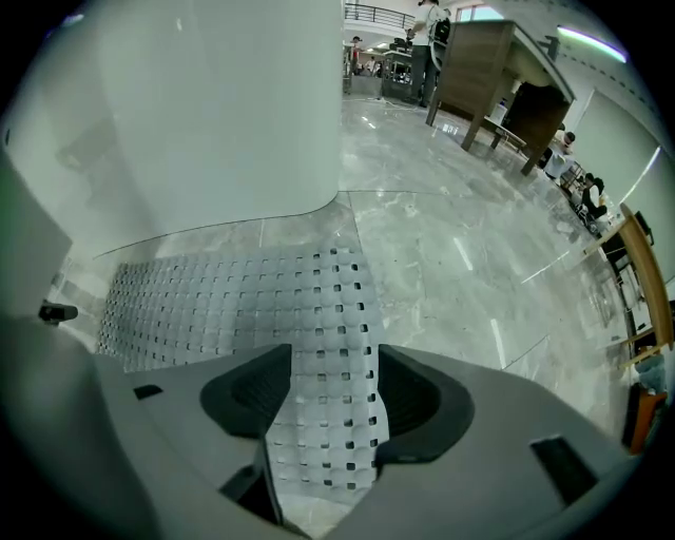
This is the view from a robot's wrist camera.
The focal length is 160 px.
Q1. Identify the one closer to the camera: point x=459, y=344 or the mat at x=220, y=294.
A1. point x=459, y=344

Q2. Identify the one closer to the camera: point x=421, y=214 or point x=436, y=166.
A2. point x=421, y=214

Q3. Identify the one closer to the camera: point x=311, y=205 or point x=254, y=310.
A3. point x=254, y=310

